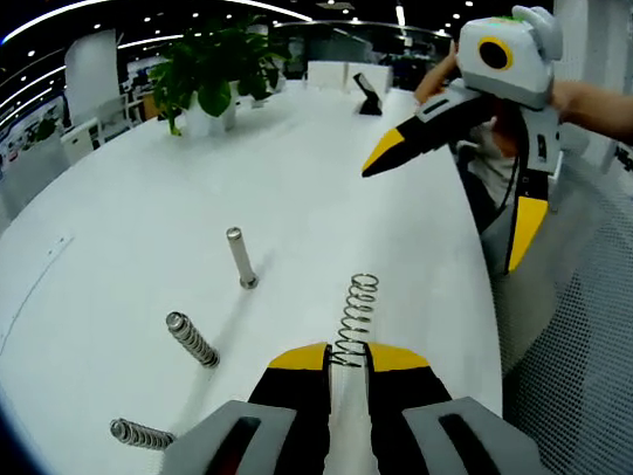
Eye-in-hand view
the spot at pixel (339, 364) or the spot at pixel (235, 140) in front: The spot at pixel (339, 364).
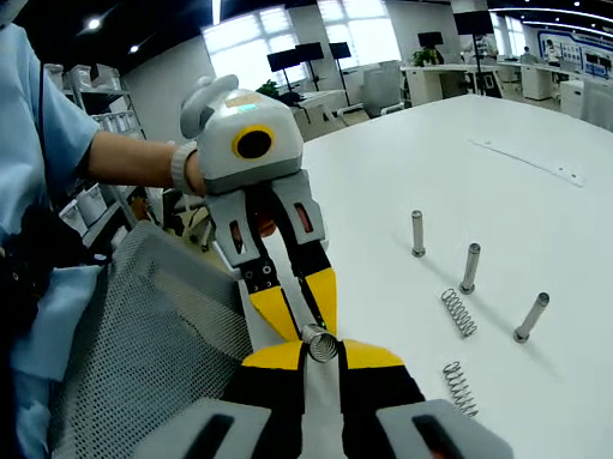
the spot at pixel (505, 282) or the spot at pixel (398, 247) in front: The spot at pixel (505, 282).
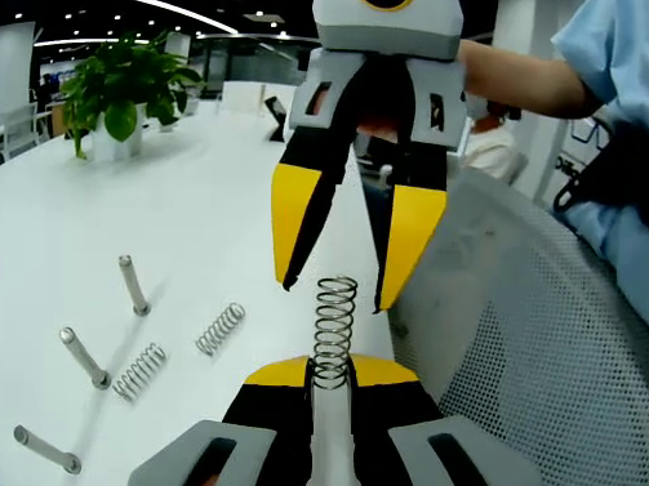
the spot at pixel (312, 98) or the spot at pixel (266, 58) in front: The spot at pixel (312, 98).
